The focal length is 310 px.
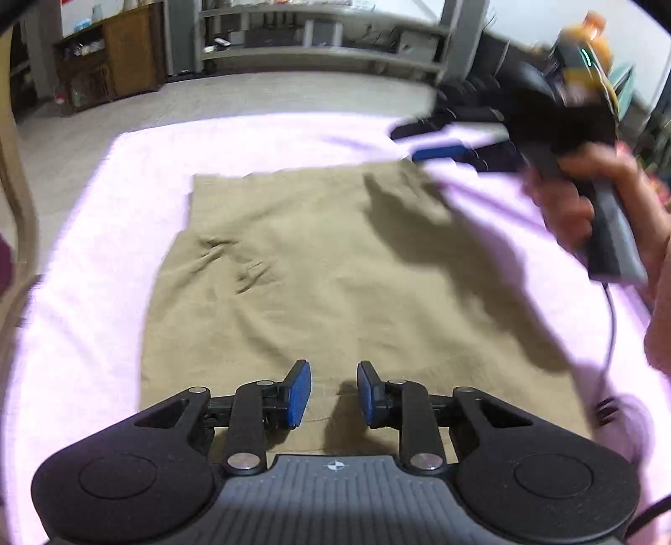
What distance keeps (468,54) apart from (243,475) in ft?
8.00

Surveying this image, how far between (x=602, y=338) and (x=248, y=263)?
0.32 metres

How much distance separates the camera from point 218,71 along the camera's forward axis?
4.985 feet

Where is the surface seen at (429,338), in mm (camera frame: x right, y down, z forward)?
(57, 26, 186)

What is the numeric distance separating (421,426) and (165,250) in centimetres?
22.2

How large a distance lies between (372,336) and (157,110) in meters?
1.69

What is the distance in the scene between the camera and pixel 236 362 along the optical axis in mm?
161

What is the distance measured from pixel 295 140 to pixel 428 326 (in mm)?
262

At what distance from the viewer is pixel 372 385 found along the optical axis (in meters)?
0.12

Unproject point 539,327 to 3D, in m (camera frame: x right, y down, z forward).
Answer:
(0.165, 0.025, 0.214)

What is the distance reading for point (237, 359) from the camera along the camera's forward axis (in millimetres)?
162

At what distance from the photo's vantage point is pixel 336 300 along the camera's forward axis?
0.19 metres

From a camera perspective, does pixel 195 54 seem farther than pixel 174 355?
Yes

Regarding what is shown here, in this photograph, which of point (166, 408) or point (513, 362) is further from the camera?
point (513, 362)

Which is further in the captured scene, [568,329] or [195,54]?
[195,54]

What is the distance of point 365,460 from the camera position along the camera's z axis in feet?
0.20

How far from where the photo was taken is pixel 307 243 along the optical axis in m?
0.21

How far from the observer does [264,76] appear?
149.3cm

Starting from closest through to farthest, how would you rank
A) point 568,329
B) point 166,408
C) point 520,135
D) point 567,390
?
point 166,408 → point 520,135 → point 567,390 → point 568,329

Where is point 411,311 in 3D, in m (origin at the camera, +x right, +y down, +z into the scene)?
(0.047, 0.010, 0.195)

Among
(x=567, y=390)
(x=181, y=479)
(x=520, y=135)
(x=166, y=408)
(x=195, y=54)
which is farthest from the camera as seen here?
(x=195, y=54)

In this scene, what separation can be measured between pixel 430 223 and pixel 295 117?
0.24 m

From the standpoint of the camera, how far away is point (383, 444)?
0.15m
